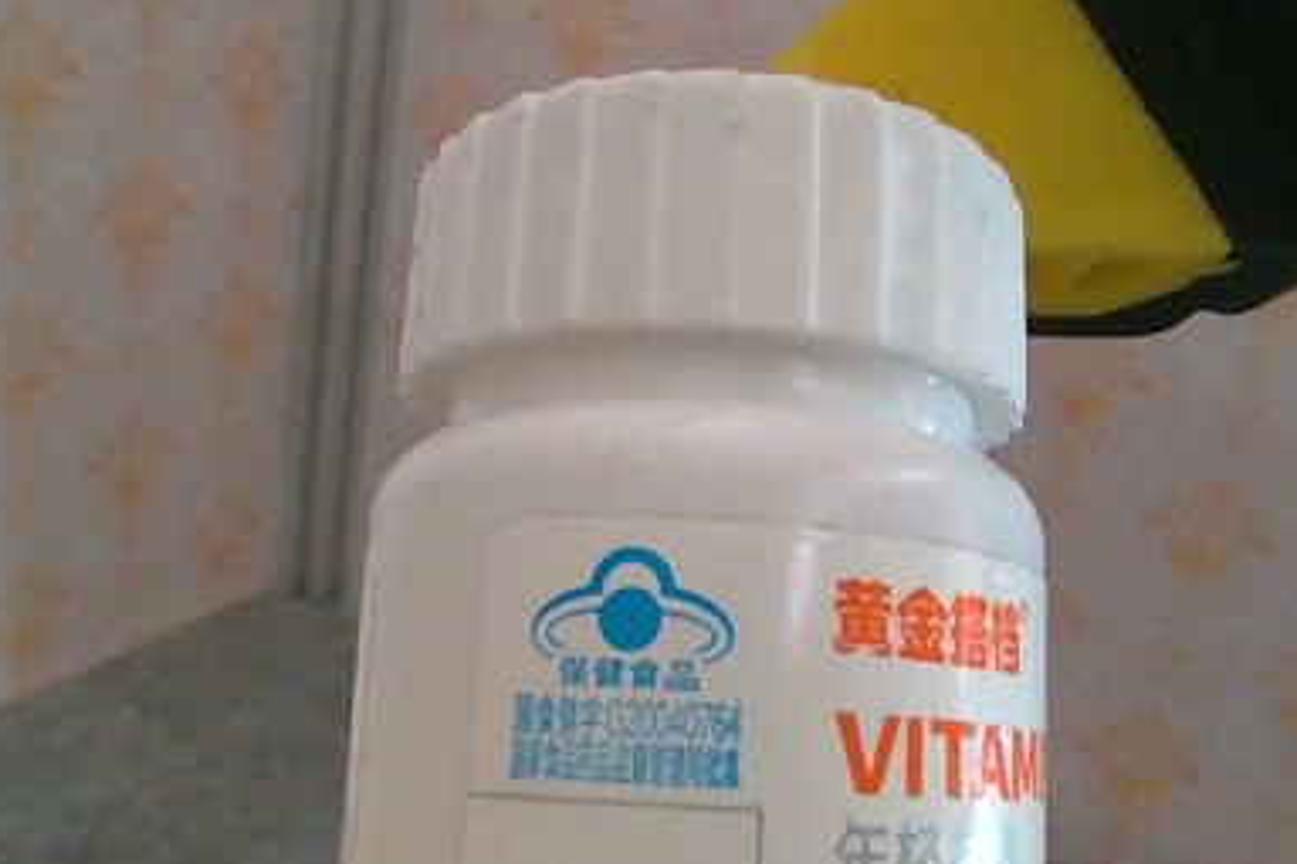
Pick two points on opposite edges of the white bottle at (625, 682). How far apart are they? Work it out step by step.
Actual size ≈ 3.8 cm
Endpoints: (361, 681), (1045, 686)
Apparent size = √((1045 - 361)² + (686 - 681)²) = 684 px
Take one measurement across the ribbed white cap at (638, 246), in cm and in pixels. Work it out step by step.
Actual size ≈ 3.7 cm
Endpoints: (416, 234), (1022, 268)
Apparent size = √((1022 - 416)² + (268 - 234)²) = 607 px
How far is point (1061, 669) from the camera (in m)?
0.67
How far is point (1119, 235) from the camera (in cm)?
15.1
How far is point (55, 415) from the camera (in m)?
0.62
